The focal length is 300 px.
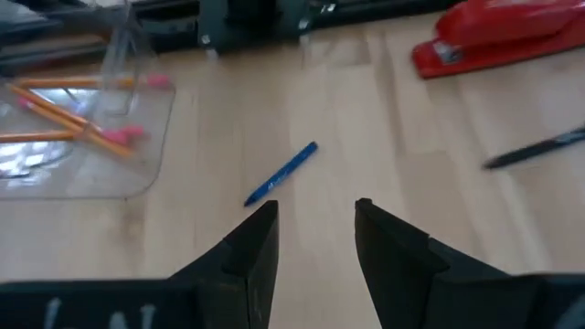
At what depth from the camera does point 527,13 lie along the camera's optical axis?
0.820 ft

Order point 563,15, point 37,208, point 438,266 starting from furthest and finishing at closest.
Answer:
1. point 37,208
2. point 563,15
3. point 438,266

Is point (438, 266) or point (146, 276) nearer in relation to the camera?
point (438, 266)

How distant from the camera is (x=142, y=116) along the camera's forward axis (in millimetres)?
326

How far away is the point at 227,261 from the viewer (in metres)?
0.062

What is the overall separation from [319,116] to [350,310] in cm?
17.8

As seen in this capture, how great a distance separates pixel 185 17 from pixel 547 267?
0.437 m

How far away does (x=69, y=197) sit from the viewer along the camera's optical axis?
0.299m

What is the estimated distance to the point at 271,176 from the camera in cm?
28.1

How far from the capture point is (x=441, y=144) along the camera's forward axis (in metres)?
0.273

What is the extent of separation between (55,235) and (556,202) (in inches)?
17.83

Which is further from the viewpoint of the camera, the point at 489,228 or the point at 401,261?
the point at 489,228

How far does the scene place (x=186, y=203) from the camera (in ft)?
0.923

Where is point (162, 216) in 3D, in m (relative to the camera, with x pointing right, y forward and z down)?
(-0.125, 0.279, 0.049)

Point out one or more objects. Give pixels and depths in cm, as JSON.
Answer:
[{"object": "short blue crayon", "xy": [281, 174], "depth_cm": 27.7}]

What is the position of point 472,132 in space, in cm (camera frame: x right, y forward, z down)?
(16.6, 27.4, -3.0)

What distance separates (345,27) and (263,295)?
33.4cm

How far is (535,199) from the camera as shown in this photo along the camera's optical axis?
0.245 m
